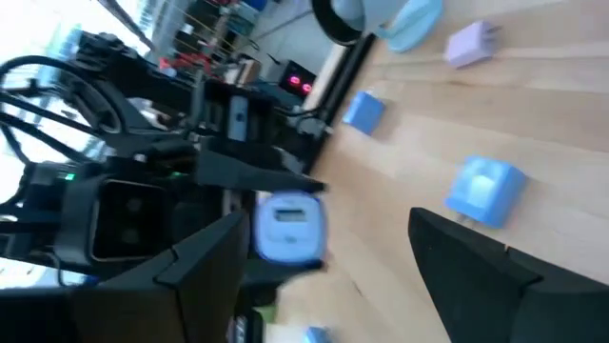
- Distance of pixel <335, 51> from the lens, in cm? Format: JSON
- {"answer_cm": 74.7}
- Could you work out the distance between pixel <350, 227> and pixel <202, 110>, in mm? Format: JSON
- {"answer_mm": 315}
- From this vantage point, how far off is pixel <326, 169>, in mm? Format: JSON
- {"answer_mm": 579}
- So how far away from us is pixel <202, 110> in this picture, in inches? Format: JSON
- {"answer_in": 7.9}
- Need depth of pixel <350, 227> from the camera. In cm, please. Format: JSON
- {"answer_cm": 45.7}
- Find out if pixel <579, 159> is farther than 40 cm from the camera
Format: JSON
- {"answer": false}
